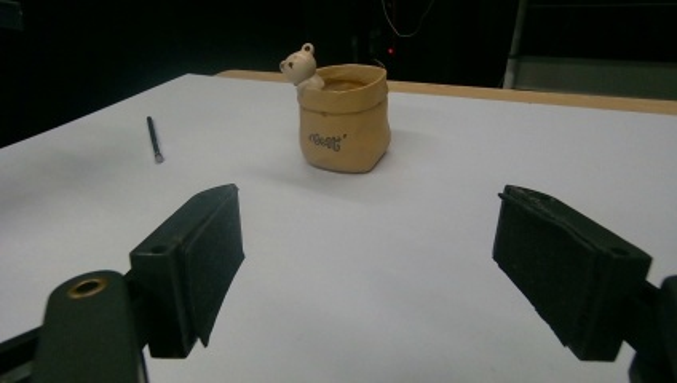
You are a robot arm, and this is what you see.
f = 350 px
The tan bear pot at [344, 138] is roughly 7.4cm across.
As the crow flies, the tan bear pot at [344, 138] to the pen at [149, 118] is 33.1cm.
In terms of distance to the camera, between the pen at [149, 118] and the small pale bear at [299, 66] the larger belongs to the pen.
